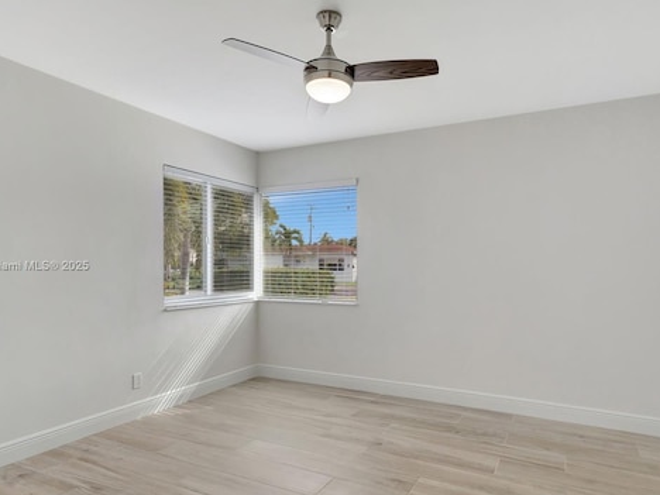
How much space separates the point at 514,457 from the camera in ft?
8.81

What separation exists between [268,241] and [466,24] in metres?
3.30

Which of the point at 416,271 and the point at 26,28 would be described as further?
the point at 416,271

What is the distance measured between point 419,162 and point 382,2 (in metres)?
2.02

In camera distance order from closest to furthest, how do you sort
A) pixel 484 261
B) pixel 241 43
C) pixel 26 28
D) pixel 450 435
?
pixel 241 43
pixel 26 28
pixel 450 435
pixel 484 261

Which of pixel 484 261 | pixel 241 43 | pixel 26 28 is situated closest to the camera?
pixel 241 43

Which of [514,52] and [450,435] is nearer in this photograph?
[514,52]

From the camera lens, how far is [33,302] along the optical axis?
2.96m

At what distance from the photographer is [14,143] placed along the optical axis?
2917 mm

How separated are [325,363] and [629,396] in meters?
2.74

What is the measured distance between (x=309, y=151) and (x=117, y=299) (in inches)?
93.8

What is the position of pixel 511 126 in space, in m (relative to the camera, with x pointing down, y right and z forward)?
(-1.04, 1.57, 3.61)

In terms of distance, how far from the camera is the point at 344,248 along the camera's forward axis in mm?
4460

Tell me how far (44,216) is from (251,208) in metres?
2.25

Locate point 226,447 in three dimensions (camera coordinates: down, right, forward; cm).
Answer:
(141, -72, 298)

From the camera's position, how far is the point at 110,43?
2.63 metres

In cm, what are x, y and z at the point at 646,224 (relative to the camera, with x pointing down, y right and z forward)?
(-17, 239, 306)

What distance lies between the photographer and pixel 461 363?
3.74 meters

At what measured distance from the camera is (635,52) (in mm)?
2501

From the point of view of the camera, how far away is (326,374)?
4456 millimetres

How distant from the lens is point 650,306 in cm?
302

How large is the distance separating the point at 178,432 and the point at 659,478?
128 inches

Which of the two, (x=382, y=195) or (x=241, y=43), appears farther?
(x=382, y=195)
